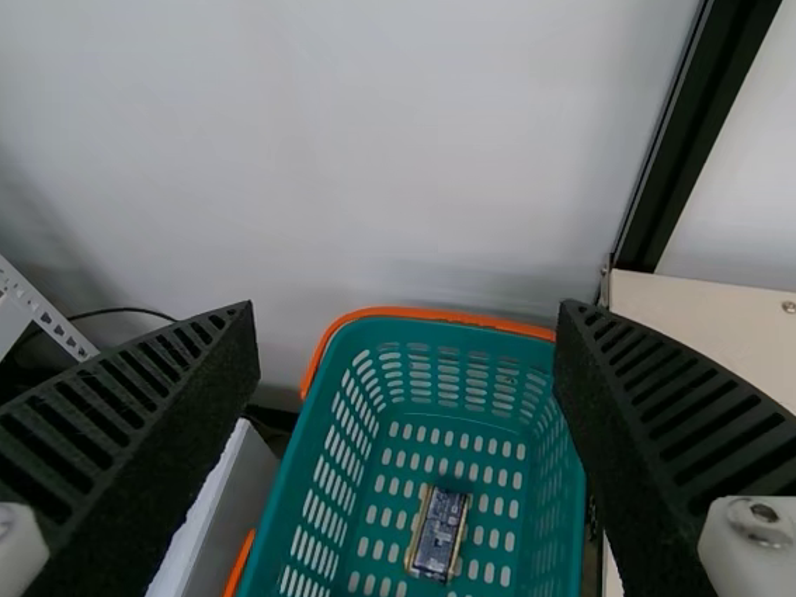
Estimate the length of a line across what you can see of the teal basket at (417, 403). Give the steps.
Real size ≈ 26.3 cm
Opposite edges: (275, 485), (584, 498)
Size in the image = √((584 − 275)² + (498 − 485)²) = 309 px
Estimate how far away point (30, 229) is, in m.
0.803
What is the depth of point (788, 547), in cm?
6.3
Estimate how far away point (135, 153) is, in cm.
63.5
